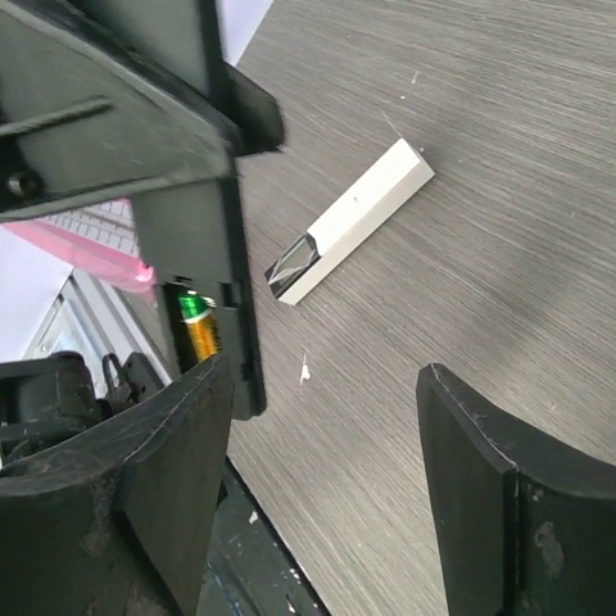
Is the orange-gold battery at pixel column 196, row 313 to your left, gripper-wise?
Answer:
yes
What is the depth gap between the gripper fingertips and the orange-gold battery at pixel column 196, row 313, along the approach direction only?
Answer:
Around 2.8 centimeters forward.
